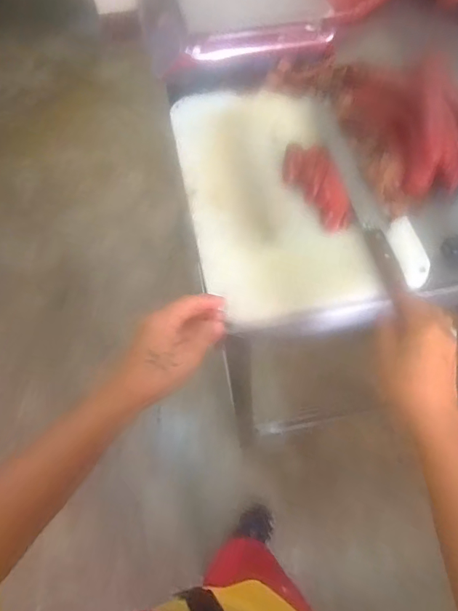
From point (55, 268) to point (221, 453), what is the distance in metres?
0.95

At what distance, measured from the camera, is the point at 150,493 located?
3.979 feet

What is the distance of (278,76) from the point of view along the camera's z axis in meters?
0.76

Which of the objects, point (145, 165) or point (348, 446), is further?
point (145, 165)

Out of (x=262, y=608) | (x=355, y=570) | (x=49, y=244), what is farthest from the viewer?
(x=49, y=244)

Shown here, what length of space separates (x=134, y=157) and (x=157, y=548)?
151.8 centimetres

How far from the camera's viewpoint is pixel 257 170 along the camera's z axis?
669 millimetres

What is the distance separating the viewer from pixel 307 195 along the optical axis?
617 millimetres

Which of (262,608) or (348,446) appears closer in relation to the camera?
(262,608)

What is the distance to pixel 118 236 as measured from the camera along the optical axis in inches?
66.09

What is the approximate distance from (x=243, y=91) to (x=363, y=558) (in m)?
1.17

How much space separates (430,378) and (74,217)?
1.68 meters

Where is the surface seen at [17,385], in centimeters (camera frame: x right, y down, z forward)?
(-70.2, 26.7, 143.2)

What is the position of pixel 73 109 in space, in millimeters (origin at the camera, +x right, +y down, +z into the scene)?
(-780, -985, 2167)

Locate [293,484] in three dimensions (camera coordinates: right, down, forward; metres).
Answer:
(0.185, 0.515, 1.237)

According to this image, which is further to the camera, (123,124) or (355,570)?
(123,124)

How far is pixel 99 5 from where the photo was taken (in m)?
2.30

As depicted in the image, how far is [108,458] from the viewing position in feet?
4.16

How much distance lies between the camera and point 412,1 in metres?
0.97

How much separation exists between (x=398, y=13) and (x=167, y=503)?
1366 millimetres

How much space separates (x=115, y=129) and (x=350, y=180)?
1.68 meters

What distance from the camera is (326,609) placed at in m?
1.12

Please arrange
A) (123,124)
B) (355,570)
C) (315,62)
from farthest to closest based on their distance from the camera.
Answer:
1. (123,124)
2. (355,570)
3. (315,62)
